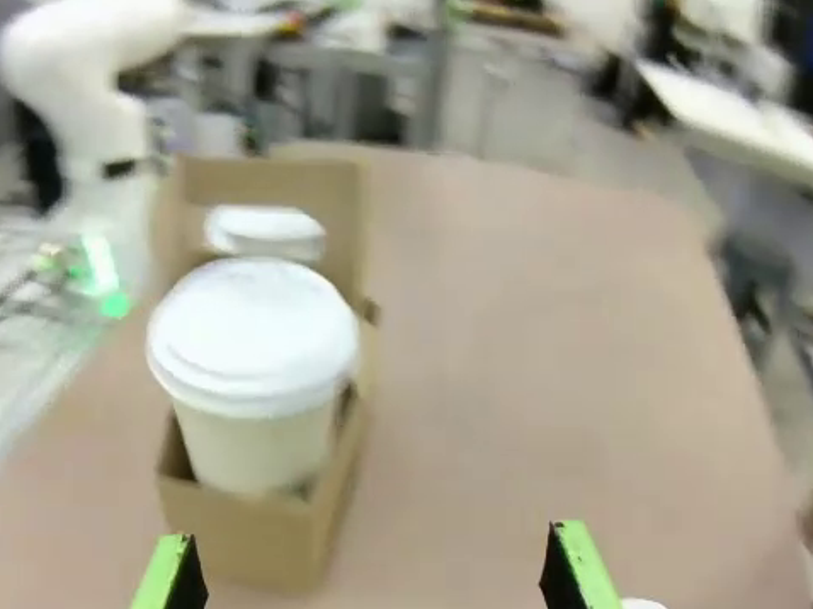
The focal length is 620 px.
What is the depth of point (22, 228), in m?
0.955
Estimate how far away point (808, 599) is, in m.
0.328
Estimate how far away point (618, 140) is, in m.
3.502
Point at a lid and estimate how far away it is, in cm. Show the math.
Location: (255, 335)
Edges: (148, 338), (358, 338)
Size in the image = 358 − 148 = 210 px
True size ≈ 8.6 cm
Distance = focal length × true size ÷ size in the image = 620 × 8.6 ÷ 210 = 25.4 cm
